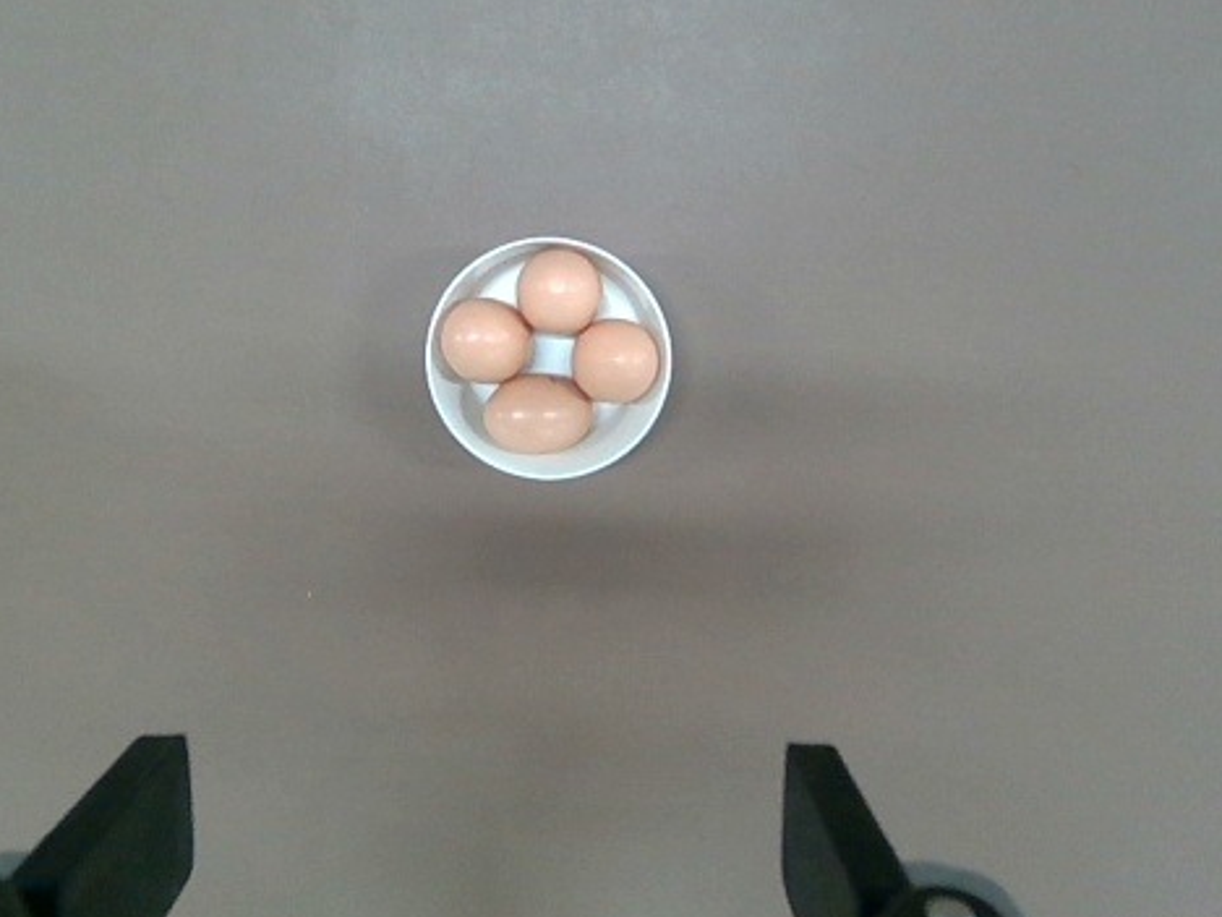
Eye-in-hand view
How far is the egg near (536, 416) from the bowl near (489, 275)?
Answer: about 7.5 cm
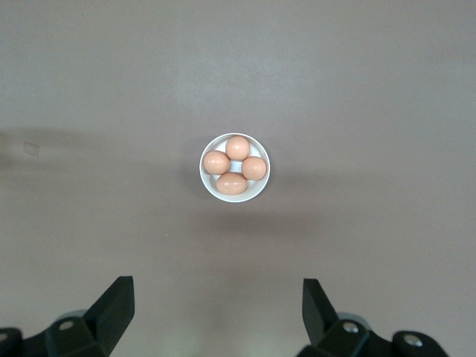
How far is the bowl near (219, 143) from the egg near (232, 184)?
Answer: about 7.6 cm
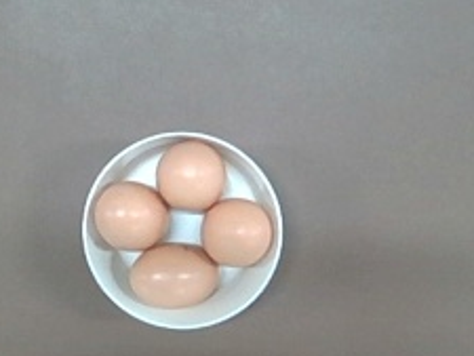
How far is the bowl near (133, 163) from the egg near (175, 277)?
Answer: about 7.5 cm
